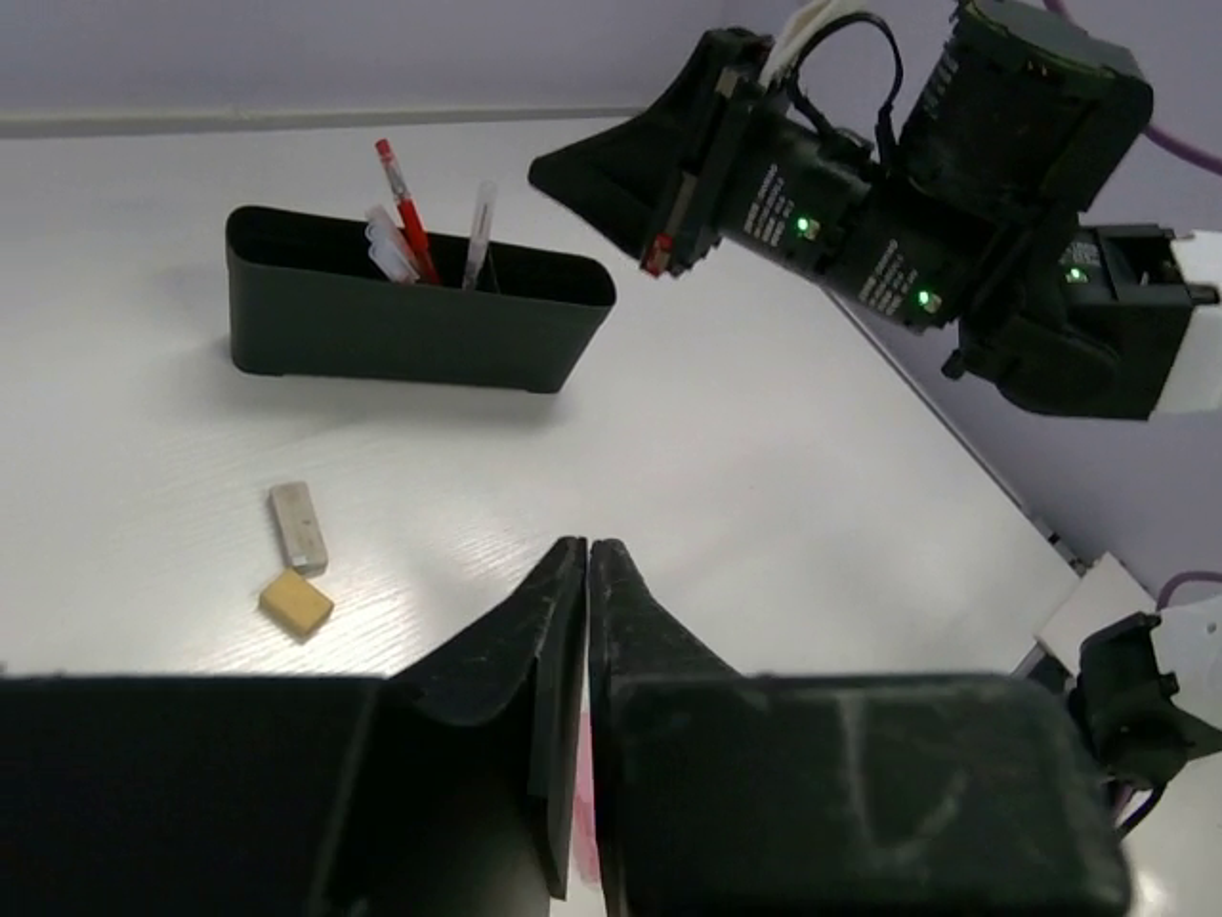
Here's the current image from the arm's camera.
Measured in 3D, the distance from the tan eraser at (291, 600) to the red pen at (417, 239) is 226 millimetres.
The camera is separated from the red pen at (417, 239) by 458 millimetres.
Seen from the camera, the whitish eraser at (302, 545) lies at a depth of 413 millimetres.
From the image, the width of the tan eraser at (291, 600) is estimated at 33 millimetres.
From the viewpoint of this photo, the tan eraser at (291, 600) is 393 millimetres away.
